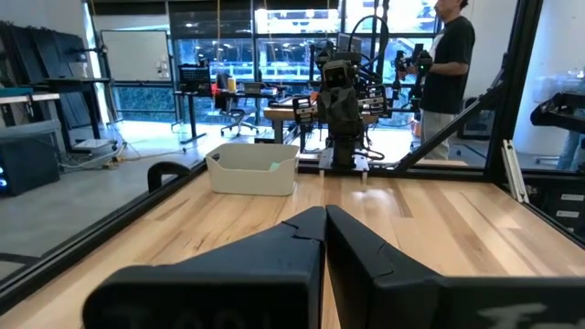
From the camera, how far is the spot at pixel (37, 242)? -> I'd estimate 196 cm.
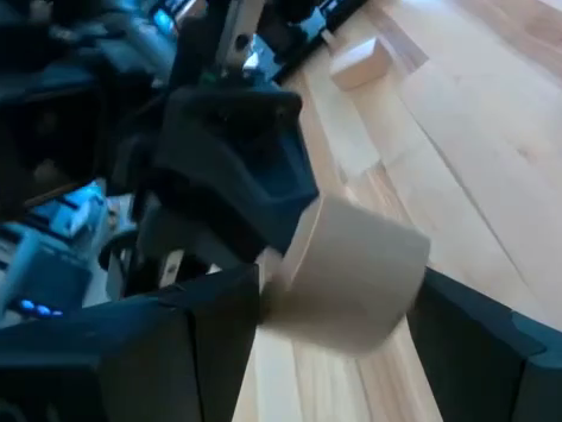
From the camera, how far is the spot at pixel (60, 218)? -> I'd estimate 427 cm.
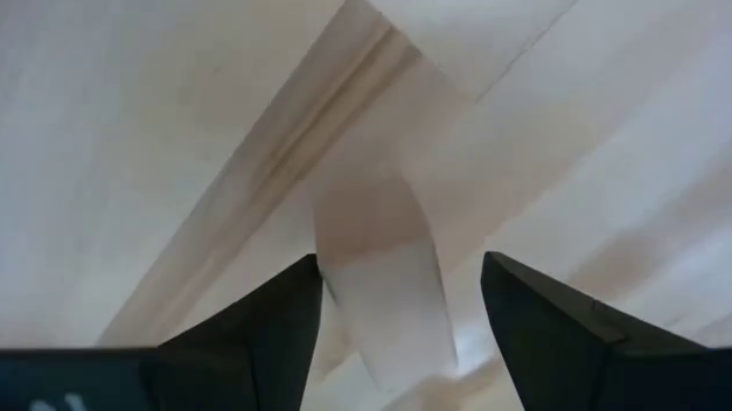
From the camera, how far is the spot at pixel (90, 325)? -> I'd estimate 14 cm.
